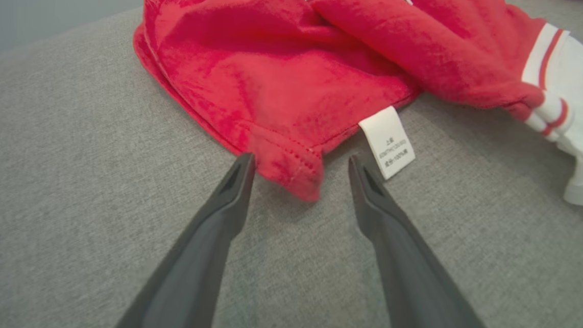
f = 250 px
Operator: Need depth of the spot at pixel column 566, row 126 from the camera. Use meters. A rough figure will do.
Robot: Depth: 0.11m.
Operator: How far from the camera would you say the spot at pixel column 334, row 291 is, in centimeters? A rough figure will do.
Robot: 10cm from the camera.
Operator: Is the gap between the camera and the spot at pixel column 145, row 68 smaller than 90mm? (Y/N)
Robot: N
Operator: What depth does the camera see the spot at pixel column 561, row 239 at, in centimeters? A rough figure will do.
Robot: Roughly 12cm.
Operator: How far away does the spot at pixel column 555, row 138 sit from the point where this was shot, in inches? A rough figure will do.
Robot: It's roughly 4in from the lens.
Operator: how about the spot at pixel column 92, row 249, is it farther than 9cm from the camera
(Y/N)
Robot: Y
